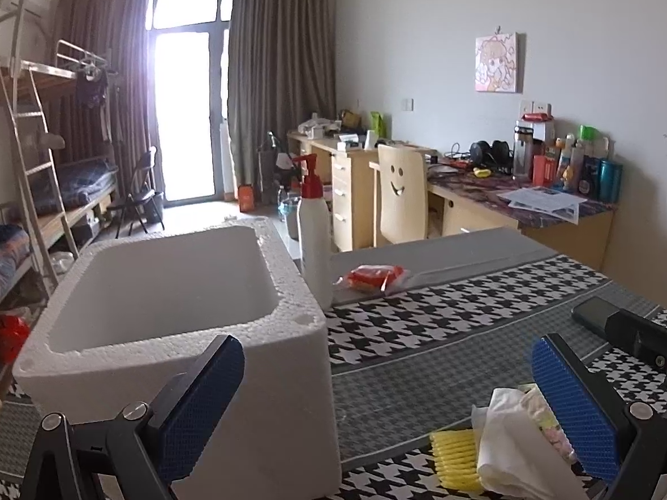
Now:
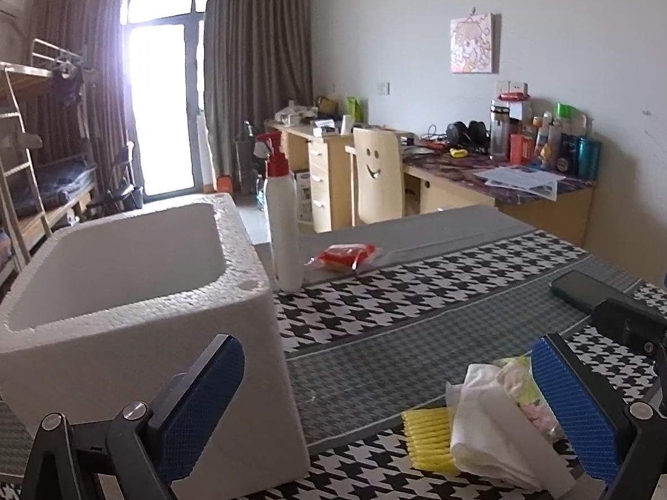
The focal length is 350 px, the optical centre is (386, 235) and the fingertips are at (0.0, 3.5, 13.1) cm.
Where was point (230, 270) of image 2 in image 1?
[283, 302]
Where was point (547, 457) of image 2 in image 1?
[566, 478]
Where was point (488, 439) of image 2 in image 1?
[512, 460]
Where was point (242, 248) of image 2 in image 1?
[292, 279]
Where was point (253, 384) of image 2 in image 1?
[296, 408]
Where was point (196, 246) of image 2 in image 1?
[238, 272]
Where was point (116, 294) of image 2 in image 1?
[161, 317]
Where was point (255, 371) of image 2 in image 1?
[297, 397]
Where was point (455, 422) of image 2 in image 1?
[481, 444]
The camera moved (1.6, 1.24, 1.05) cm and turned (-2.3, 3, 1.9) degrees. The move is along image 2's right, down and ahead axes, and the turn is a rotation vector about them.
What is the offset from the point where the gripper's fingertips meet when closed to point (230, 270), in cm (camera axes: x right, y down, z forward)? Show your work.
Match in image 1: (283, 302)
Lens distortion: too large to triangulate
Depth by eye ≈ 15.7 cm
Right of the camera ≈ -7.6 cm
Down from the camera ≈ 1.7 cm
From the fingertips = (right, down, depth) - fingertips = (-7.6, 1.7, 15.7) - (0.0, 3.5, 13.1) = (-7.6, -1.8, 2.6) cm
Between the fingers? no
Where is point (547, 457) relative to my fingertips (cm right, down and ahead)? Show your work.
Match in image 1: (566, 478)
Lens distortion: too large to triangulate
Depth by eye ≈ 19.4 cm
Right of the camera ≈ 11.6 cm
Down from the camera ≈ 16.0 cm
From the fingertips = (right, down, depth) - fingertips = (11.6, 16.0, 19.4) - (0.0, 3.5, 13.1) = (11.6, 12.5, 6.3) cm
Between the fingers? no
